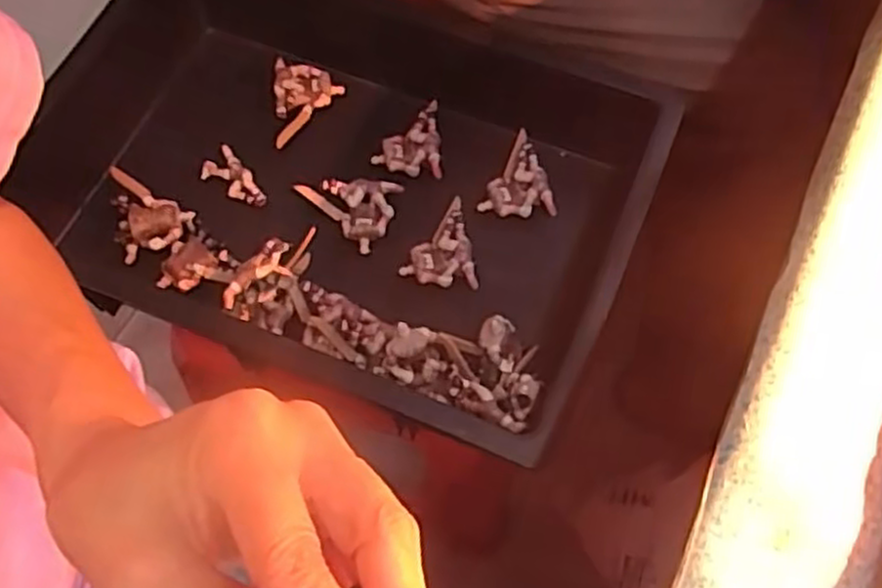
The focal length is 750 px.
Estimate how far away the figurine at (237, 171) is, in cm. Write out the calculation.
Endpoints: (210, 160), (259, 207)
Actual size ≈ 5.8 cm
Apparent size = √((259 − 210)² + (207 − 160)²) = 68 px
Depth = focal length × actual size / apparent size = 750 × 5.8 / 68 = 64.0 cm
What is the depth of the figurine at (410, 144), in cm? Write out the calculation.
Endpoints: (436, 100), (436, 178)
Actual size ≈ 6.7 cm
Apparent size = 178 − 100 = 78 px
Depth = focal length × actual size / apparent size = 750 × 6.7 / 78 = 64.4 cm
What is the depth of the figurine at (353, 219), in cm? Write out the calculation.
Endpoints: (293, 189), (403, 189)
Actual size ≈ 8.9 cm
Apparent size = 403 − 293 = 110 px
Depth = focal length × actual size / apparent size = 750 × 8.9 / 110 = 60.7 cm
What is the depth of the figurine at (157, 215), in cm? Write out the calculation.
Endpoints: (126, 172), (127, 264)
Actual size ≈ 7.5 cm
Apparent size = √((127 − 126)² + (264 − 172)²) = 92 px
Depth = focal length × actual size / apparent size = 750 × 7.5 / 92 = 61.1 cm
